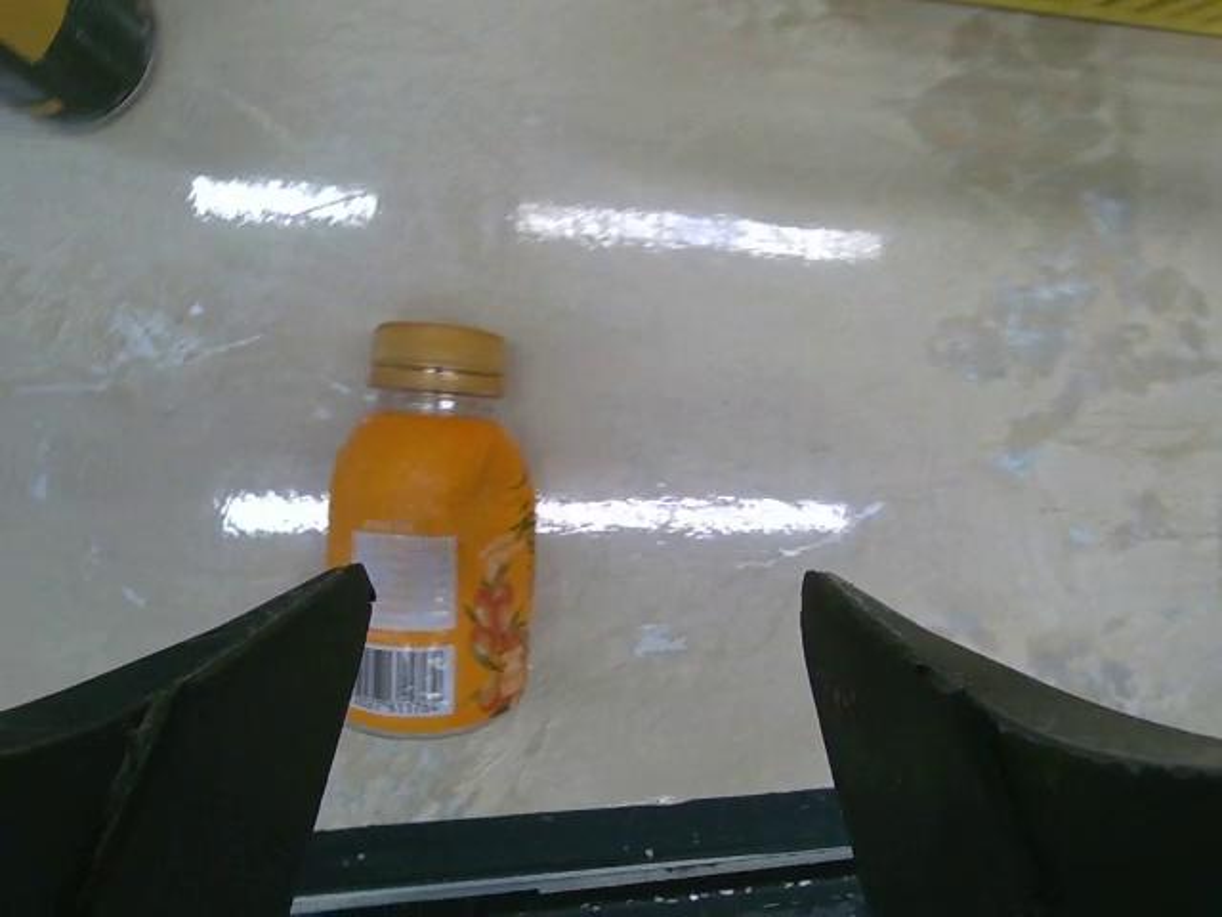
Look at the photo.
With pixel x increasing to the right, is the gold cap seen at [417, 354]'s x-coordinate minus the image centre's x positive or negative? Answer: negative
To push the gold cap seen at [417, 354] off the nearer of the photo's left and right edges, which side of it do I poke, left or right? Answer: right
